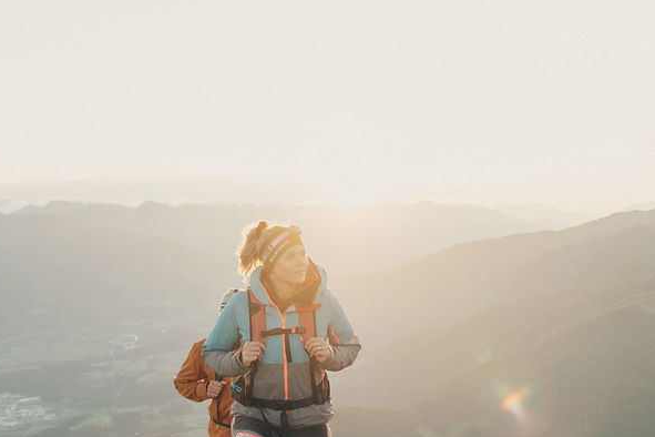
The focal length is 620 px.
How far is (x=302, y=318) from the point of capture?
7019 mm

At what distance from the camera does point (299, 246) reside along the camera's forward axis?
23.1 feet

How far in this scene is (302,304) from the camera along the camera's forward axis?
7.09m

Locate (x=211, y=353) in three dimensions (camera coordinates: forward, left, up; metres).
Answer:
(7.02, 1.22, -1.56)

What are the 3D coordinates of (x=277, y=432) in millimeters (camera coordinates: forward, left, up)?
(6992, 517, -2486)

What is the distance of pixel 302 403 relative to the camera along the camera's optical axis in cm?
689

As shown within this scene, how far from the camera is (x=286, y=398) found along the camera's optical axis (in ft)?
22.4

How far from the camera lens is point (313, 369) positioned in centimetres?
698

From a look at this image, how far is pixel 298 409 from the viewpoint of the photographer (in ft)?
22.8

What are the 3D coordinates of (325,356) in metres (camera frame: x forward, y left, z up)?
(6.78, -0.03, -1.58)

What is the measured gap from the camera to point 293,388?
22.6 ft

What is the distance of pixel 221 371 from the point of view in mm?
6832
